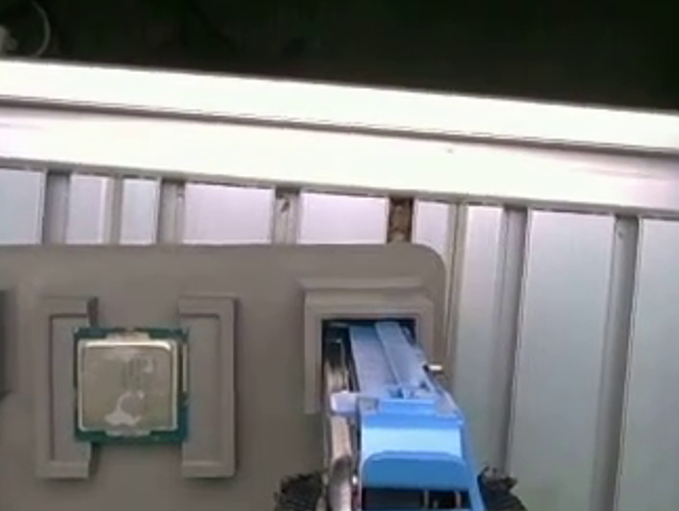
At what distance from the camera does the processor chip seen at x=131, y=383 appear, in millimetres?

That's 274 mm.

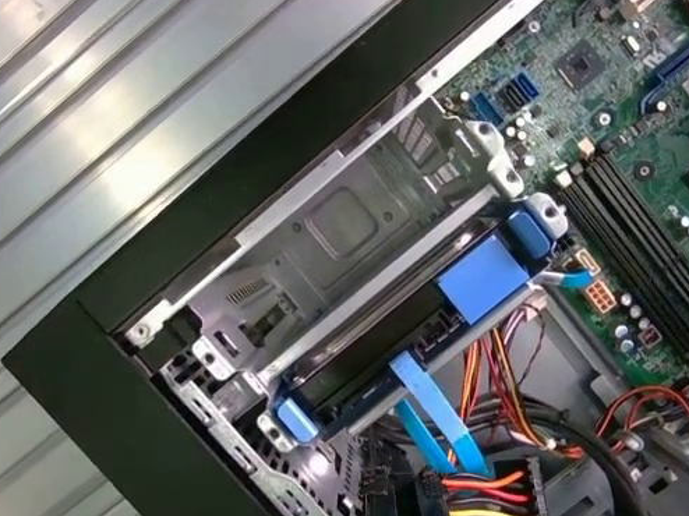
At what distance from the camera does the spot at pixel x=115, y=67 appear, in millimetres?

That's 363 mm.

